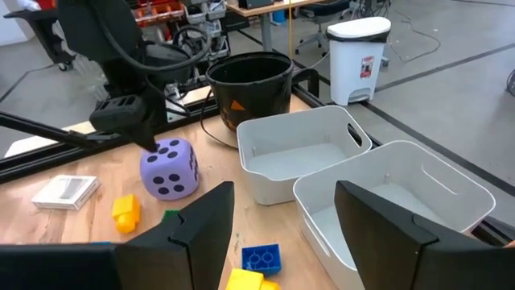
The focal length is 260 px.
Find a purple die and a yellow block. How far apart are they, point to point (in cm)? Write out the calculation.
Purple die: at (169, 166), depth ≈ 40.2 cm
Yellow block: at (125, 214), depth ≈ 39.5 cm
Offset across the image ≈ 9.8 cm
Depth offset = 40.2 - 39.5 = 0.7 cm
Total distance = sqrt(offset across the image^2 + depth offset^2) = sqrt(9.8^2 + 0.7^2) = 9.8 cm
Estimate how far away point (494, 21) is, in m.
3.382
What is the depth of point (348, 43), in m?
1.850
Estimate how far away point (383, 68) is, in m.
2.696
